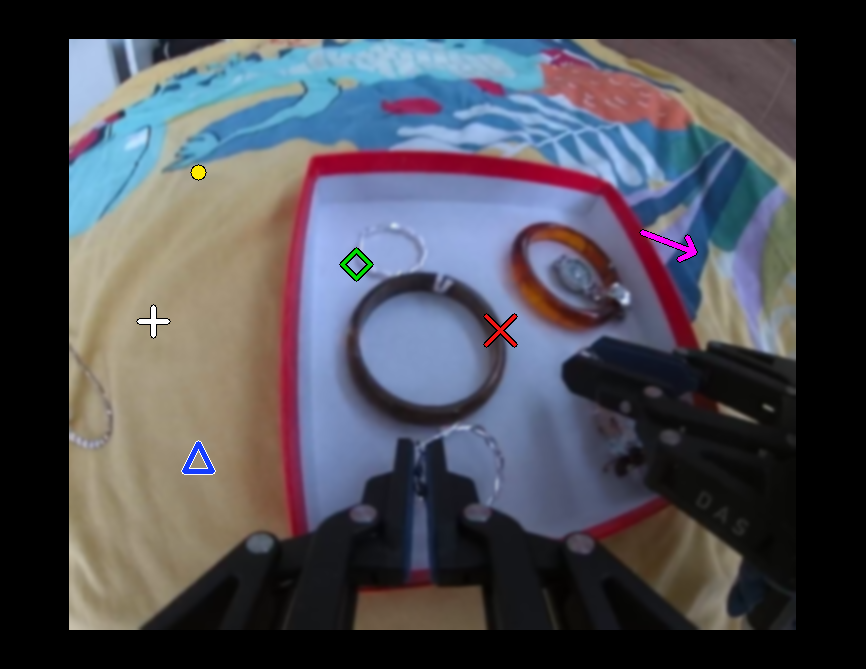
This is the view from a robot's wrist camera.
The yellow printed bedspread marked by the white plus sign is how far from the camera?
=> 138 mm.
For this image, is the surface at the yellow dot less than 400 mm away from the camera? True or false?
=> True.
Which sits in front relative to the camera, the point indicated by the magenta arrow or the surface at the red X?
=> The surface at the red X.
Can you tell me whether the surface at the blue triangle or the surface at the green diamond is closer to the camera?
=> The surface at the blue triangle.
